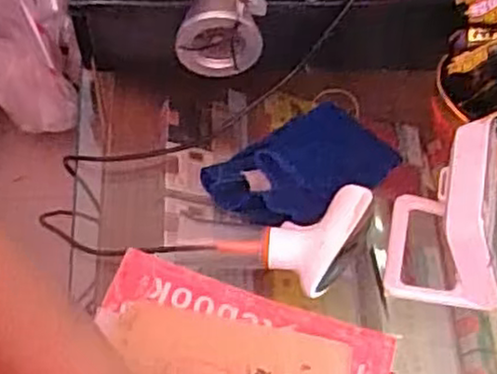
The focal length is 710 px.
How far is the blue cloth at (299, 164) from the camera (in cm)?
62.3
